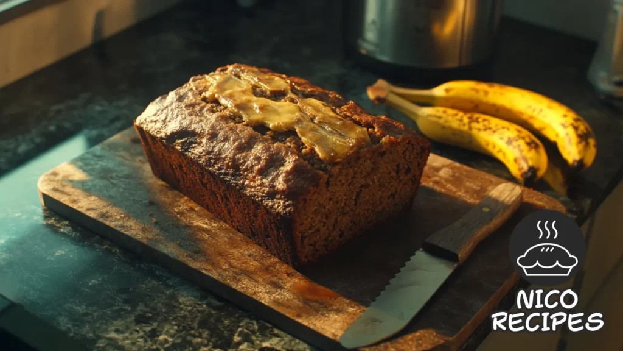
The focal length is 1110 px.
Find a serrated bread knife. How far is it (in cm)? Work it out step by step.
Position in the image: (431, 268)
Endpoints: (347, 348), (518, 185)
Span in the image = sqrt((518 - 347)^2 + (348 - 185)^2) = 236 px
Actual span ≈ 15.3 cm
Distance from the camera = focal length * actual span / span in the image = 1110 * 15.3 / 236 = 72.0 cm
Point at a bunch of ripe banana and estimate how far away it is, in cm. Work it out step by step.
Position in the image: (496, 131)
Endpoints: (367, 89), (595, 150)
Span in the image = sqrt((595 - 367)^2 + (150 - 89)^2) = 236 px
Actual span ≈ 18.3 cm
Distance from the camera = focal length * actual span / span in the image = 1110 * 18.3 / 236 = 86.1 cm
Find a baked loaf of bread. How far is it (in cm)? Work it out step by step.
Position in the image: (281, 159)
Endpoints: (134, 122), (414, 194)
Span in the image = sqrt((414 - 134)^2 + (194 - 122)^2) = 289 px
Actual span ≈ 19.7 cm
Distance from the camera = focal length * actual span / span in the image = 1110 * 19.7 / 289 = 75.7 cm
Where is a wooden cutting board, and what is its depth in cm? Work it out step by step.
Position in the image: (269, 281)
Endpoints: (42, 199), (513, 285)
Span in the image = sqrt((513 - 42)^2 + (285 - 199)^2) = 479 px
Actual span ≈ 32.4 cm
Distance from the camera = focal length * actual span / span in the image = 1110 * 32.4 / 479 = 75.1 cm
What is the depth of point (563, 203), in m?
0.81
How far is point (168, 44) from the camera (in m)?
1.04
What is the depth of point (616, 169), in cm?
84.7
